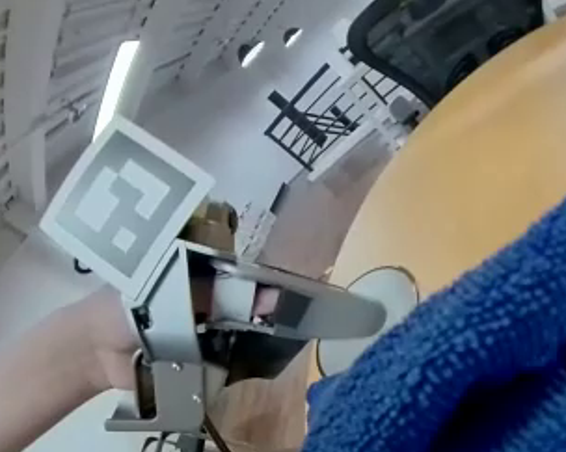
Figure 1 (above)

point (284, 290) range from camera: 13.4 cm
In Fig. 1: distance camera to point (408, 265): 27.9 cm
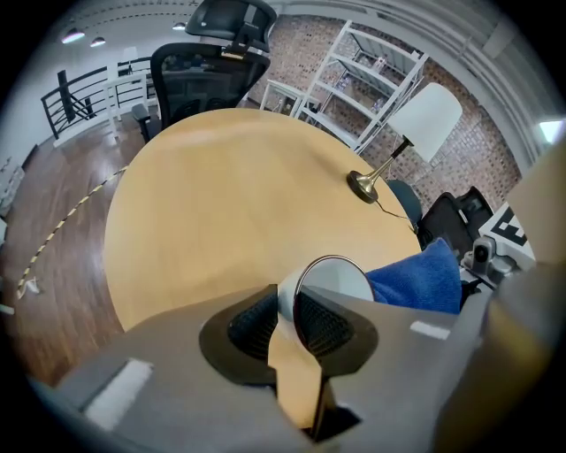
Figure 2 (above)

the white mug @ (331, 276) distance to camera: 11.8 cm
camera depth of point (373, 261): 26.1 cm
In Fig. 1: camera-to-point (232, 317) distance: 13.8 cm
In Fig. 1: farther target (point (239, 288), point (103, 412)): point (103, 412)
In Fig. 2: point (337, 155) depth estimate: 48.5 cm
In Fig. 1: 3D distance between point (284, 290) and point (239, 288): 2.2 cm
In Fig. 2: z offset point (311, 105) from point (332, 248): 149.0 cm
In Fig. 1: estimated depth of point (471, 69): 65.0 cm
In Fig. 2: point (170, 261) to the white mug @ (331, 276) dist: 18.2 cm
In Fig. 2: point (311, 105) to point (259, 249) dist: 250.6 cm
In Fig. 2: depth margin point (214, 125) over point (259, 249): 11.5 cm
